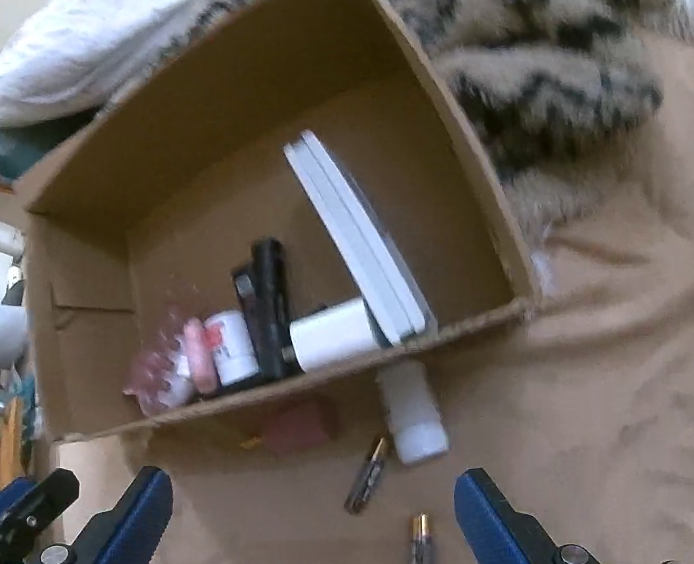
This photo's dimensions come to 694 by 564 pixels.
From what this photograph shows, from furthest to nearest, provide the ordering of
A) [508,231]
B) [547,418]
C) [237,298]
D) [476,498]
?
[237,298] > [547,418] > [508,231] > [476,498]

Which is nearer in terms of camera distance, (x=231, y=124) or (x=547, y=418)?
(x=547, y=418)

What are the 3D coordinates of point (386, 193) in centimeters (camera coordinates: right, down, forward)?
(2.3, -5.2, 23.4)

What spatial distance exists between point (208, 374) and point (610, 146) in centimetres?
28.1

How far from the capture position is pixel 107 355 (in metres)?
0.266

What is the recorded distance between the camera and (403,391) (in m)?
0.184

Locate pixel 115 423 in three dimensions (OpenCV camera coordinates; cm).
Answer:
(-16.9, 9.7, 24.6)

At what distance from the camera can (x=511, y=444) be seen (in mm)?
168

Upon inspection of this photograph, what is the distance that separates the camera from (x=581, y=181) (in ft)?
0.648

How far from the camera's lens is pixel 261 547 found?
0.195m

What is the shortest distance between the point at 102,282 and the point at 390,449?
0.839 ft

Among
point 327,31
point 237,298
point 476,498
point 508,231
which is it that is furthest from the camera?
point 237,298

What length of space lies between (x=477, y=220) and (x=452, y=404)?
98 mm

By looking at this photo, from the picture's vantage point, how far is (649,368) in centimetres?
15.0

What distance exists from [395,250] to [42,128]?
641 millimetres

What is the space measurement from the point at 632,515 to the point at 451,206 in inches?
7.17

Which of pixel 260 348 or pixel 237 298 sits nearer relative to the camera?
pixel 260 348

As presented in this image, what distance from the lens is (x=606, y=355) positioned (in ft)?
0.534

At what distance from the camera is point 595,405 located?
6.18 inches

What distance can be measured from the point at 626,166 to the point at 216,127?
26.0 cm

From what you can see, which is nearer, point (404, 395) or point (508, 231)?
point (508, 231)

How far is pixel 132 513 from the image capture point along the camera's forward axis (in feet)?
0.237

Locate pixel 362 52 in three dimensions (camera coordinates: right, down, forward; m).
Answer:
(0.012, -0.144, 0.222)
